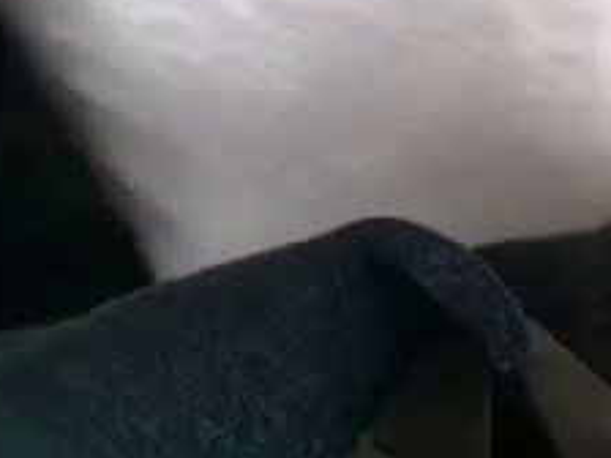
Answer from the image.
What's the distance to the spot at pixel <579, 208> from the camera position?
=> Maybe 30.8 centimetres.
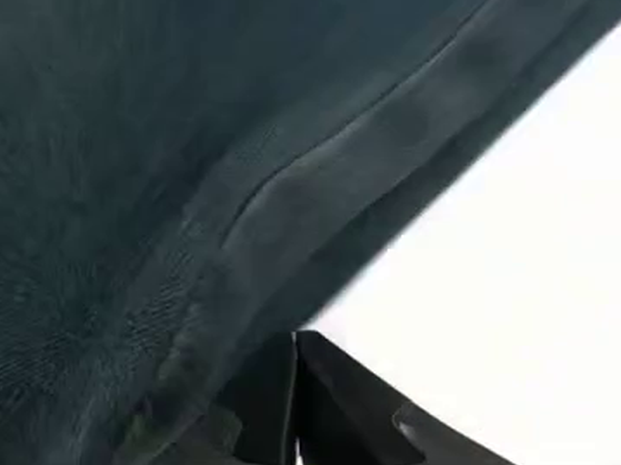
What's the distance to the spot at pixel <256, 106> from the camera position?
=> Maybe 12.5 centimetres.
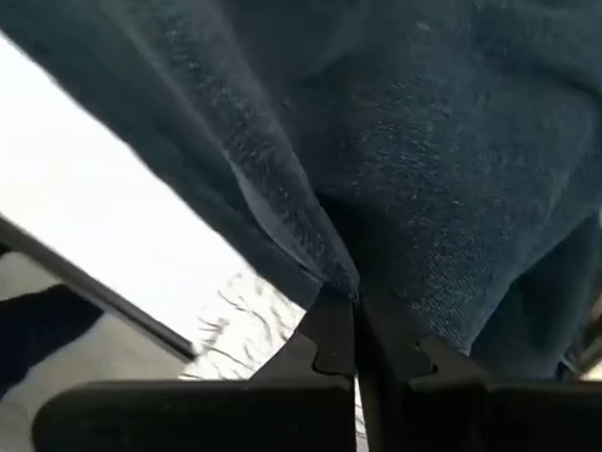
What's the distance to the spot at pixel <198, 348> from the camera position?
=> Maybe 32.6 centimetres.
